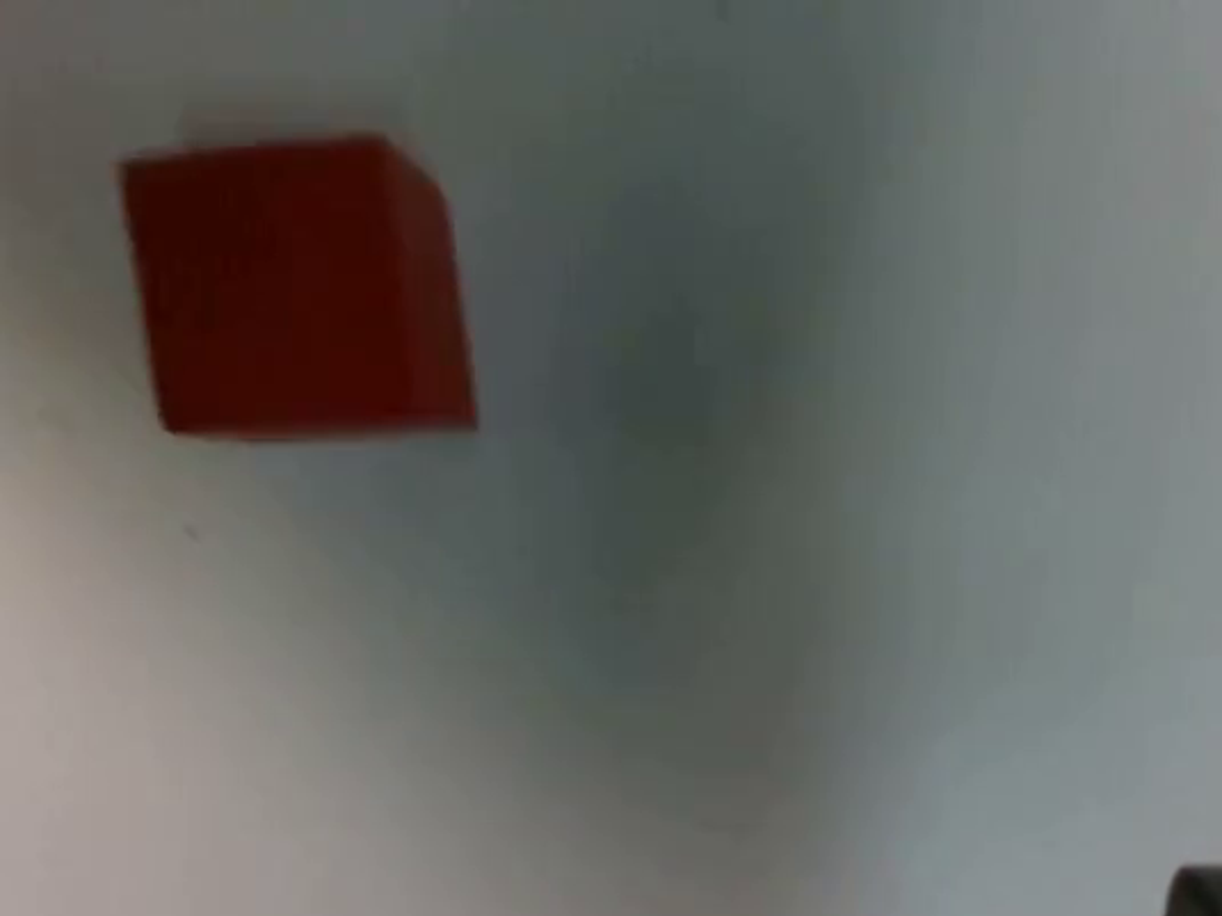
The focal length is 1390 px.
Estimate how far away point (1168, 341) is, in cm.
29.6
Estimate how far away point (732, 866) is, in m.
0.309
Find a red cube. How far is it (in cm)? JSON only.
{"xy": [298, 263], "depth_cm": 25.3}
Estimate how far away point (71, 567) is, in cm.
31.1
